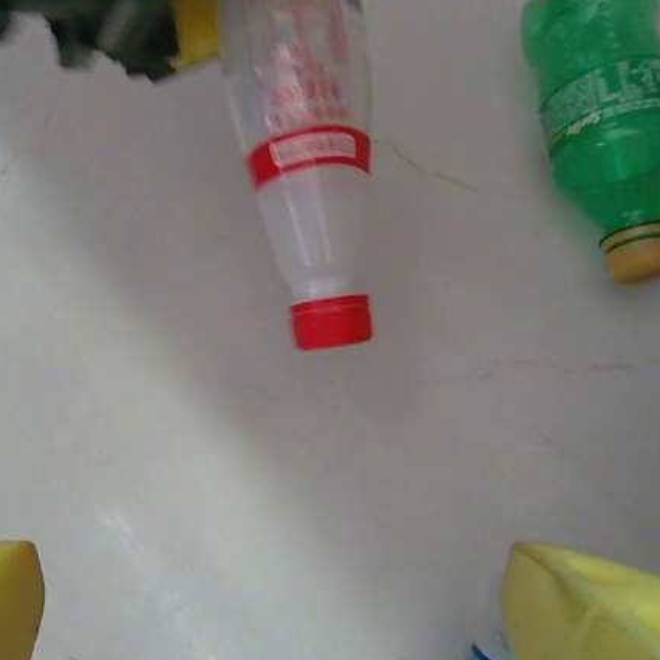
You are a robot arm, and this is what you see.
[request] In the camera image, which side of the green bottle at 615,116, left or right, is the one nearer the gripper?
[reply] Left.
[request] In normalised coordinates running from -1 at the right edge to +1 at the left edge, is the green bottle at 615,116's horizontal coordinate negative or positive?
[reply] Negative.
